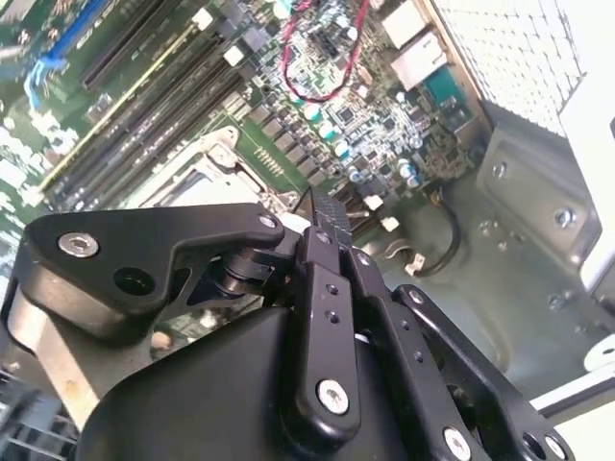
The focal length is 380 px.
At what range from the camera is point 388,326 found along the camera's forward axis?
0.299 feet

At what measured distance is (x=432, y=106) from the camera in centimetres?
22.3

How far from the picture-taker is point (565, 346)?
0.470 ft

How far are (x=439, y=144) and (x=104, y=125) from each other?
0.197 meters

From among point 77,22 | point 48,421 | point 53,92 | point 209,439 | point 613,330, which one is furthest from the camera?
point 48,421

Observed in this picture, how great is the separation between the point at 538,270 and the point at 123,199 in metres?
0.230

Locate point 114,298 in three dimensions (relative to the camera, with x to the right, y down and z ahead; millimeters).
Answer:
(-32, 11, 63)

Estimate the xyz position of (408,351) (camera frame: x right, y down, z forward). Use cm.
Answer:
(2.3, 2.7, 8.4)

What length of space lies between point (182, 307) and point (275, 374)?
3.5cm

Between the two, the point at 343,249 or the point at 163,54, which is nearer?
the point at 343,249

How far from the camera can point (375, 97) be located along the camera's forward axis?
0.217 metres

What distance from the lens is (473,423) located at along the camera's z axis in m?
0.093

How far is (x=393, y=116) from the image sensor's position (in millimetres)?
224

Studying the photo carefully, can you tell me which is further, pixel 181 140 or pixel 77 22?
pixel 181 140

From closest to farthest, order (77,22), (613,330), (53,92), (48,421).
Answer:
(613,330) → (77,22) → (53,92) → (48,421)

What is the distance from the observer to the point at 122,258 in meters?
0.071

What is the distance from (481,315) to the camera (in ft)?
0.591

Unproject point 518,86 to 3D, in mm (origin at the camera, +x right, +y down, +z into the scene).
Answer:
(81, -55, 144)

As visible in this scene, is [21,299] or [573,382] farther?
[573,382]

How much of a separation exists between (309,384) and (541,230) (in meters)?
0.129

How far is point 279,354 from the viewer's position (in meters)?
0.076

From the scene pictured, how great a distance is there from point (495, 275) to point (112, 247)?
0.578ft

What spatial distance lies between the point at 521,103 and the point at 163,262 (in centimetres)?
14.9
